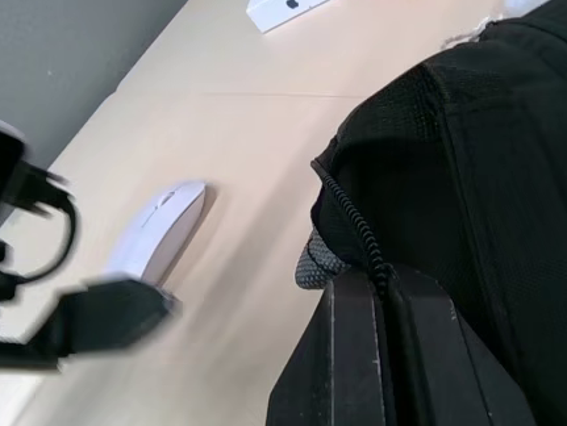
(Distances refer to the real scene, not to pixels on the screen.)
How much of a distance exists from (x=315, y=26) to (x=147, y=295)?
0.33 metres

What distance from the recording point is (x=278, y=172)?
0.34 metres

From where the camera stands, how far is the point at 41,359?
0.21m

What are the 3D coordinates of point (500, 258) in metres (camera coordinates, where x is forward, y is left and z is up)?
(0.093, -0.041, -0.009)

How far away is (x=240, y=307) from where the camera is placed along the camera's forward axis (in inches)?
11.16

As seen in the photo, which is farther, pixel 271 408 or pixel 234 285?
pixel 234 285

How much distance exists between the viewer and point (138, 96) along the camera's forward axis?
2.051 feet

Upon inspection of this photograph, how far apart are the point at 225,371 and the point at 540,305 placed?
0.652 feet

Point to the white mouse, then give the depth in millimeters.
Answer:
(159, 230), 374 millimeters

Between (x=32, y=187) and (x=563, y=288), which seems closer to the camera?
(x=563, y=288)

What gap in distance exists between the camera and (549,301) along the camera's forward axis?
0.09m

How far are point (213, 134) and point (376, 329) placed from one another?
0.38m

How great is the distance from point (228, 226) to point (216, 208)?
0.093 ft

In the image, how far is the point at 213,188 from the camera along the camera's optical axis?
38.3cm

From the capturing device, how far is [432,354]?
65 mm

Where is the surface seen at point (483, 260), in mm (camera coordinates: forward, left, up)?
(94, -38, -9)

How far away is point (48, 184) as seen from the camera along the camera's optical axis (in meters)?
0.24

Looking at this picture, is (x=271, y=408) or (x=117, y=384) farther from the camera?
(x=117, y=384)
